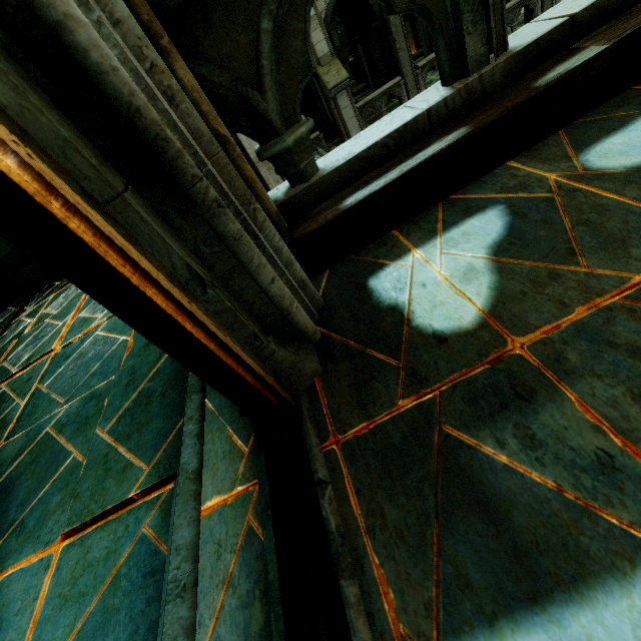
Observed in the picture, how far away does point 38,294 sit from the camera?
5.61 m

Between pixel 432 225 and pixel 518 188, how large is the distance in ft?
1.19

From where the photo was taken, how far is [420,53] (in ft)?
64.7

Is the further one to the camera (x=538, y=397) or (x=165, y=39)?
(x=165, y=39)

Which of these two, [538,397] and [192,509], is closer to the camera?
[538,397]

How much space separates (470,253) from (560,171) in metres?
0.53

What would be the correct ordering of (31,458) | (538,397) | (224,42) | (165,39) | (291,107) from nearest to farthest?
(538,397), (165,39), (224,42), (291,107), (31,458)

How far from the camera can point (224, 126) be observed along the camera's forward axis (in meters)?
1.32

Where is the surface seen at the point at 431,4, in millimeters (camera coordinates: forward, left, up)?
(1319, -456, 1301)

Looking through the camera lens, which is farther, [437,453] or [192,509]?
[192,509]

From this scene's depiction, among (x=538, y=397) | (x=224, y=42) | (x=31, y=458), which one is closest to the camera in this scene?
(x=538, y=397)

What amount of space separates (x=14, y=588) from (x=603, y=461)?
2.28 m

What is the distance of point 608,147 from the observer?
1256 millimetres

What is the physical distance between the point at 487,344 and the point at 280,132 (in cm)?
122

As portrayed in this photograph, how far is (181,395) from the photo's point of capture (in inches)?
68.0

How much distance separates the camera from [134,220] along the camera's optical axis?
2.55ft

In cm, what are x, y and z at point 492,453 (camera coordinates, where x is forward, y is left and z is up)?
(77, -42, -32)

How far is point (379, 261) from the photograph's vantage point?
1.46 meters

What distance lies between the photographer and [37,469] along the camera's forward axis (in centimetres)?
197

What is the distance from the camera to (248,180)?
1.42 meters

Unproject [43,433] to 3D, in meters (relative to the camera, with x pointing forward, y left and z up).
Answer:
(2.24, 1.94, -0.79)

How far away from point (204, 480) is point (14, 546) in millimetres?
1360

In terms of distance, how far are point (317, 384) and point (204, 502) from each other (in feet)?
1.77
